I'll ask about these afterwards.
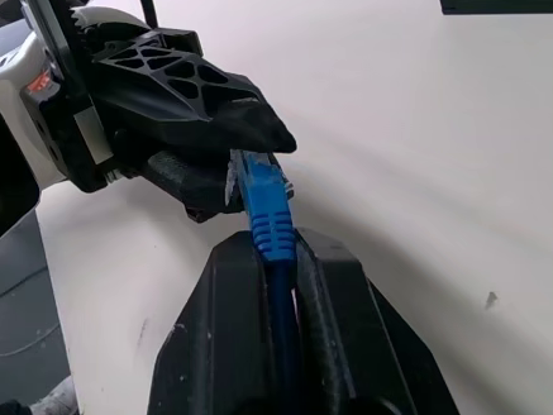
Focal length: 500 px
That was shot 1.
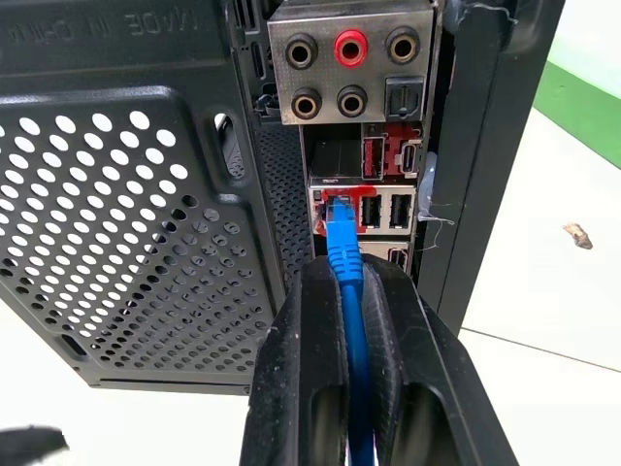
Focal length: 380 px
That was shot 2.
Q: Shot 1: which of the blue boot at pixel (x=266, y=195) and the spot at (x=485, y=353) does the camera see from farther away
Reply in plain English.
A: Ranking the blue boot at pixel (x=266, y=195) and the spot at (x=485, y=353) by depth, the farther comes out as the spot at (x=485, y=353).
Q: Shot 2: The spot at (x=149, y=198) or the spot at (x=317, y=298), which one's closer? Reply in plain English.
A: Of the spot at (x=317, y=298) and the spot at (x=149, y=198), nearest the camera position is the spot at (x=317, y=298).
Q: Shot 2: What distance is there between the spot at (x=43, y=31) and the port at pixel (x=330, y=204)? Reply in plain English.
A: Going straight from the spot at (x=43, y=31) to the port at pixel (x=330, y=204) covers 7.8cm.
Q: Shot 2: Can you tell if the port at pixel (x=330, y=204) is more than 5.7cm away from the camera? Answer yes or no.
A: yes
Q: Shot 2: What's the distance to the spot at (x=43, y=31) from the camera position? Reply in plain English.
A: The distance between the lens and the spot at (x=43, y=31) is 8.3cm.
